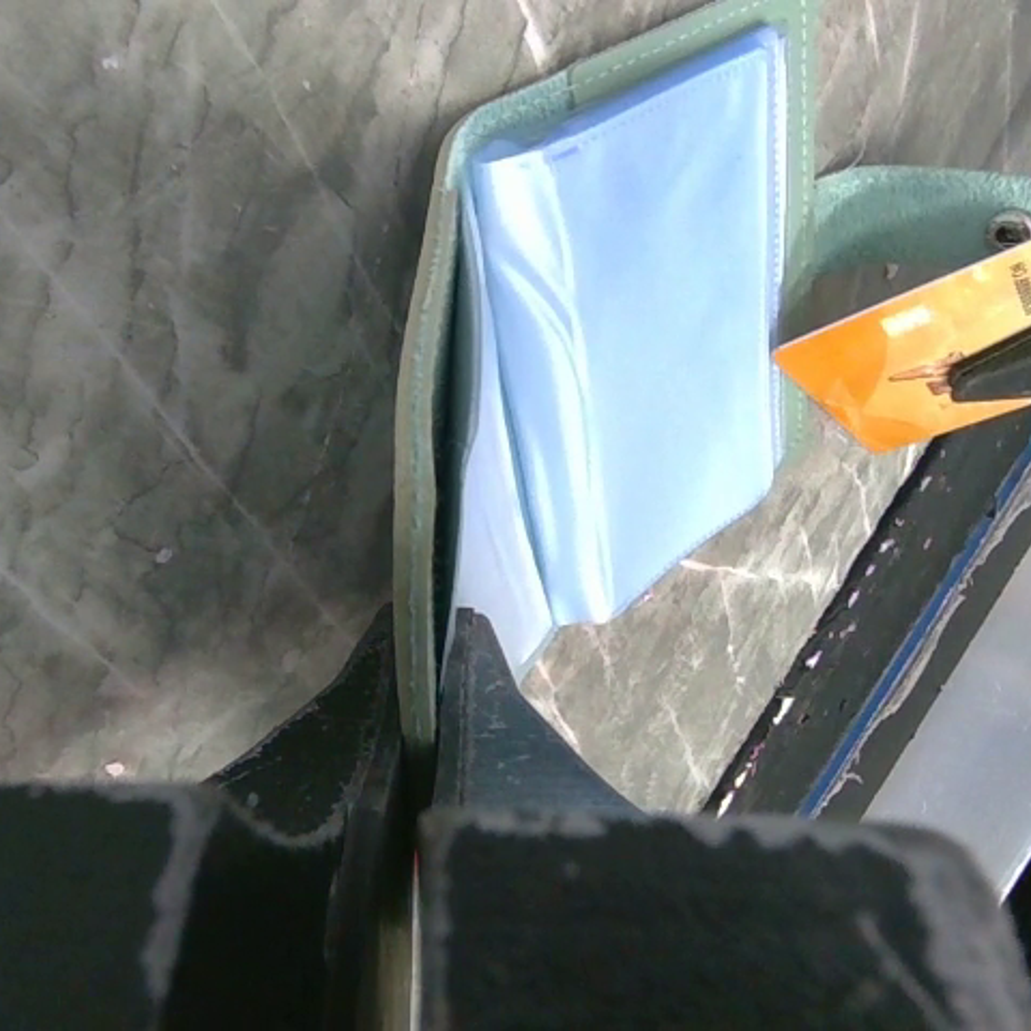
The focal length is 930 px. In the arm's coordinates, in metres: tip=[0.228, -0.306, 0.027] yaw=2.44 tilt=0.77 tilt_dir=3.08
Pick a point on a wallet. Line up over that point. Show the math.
Wallet: at (639, 226)
Where the gripper would land: (383, 584)
Offset right in the image ≈ 0.043 m
Offset up in the image ≈ 0.057 m
Image right, in the arm's axes = (cos(yaw), sin(yaw)) = (cos(2.44), sin(2.44)) = (-0.764, 0.645)
Image up, in the arm's axes = (-sin(yaw), cos(yaw)) = (-0.645, -0.764)
Move = offset right × image right + offset up × image up = 0.043 × (-0.764, 0.645) + 0.057 × (-0.645, -0.764) = (-0.070, -0.016) m
Target = tip + move = (0.228, -0.306) + (-0.070, -0.016) = (0.158, -0.322) m
Length of the move = √((-0.070)² + (-0.016)²) = 0.072 m
Lined up before the move (within 0.02 m)? 0.072 ≥ 0.02, so no
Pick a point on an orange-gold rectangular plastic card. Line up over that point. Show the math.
Orange-gold rectangular plastic card: at (873, 364)
Where the gripper would land: (383, 584)
Offset right in the image ≈ 0.114 m
Offset up in the image ≈ 0.024 m
Image right, in the arm's axes = (cos(yaw), sin(yaw)) = (cos(2.44), sin(2.44)) = (-0.764, 0.645)
Image up, in the arm's axes = (-sin(yaw), cos(yaw)) = (-0.645, -0.764)
Move = offset right × image right + offset up × image up = 0.114 × (-0.764, 0.645) + 0.024 × (-0.645, -0.764) = (-0.103, 0.055) m
Target = tip + move = (0.228, -0.306) + (-0.103, 0.055) = (0.125, -0.251) m
Length of the move = √((-0.103)² + 0.055²) = 0.117 m
Lined up before the move (within 0.02 m)? 0.117 ≥ 0.02, so no
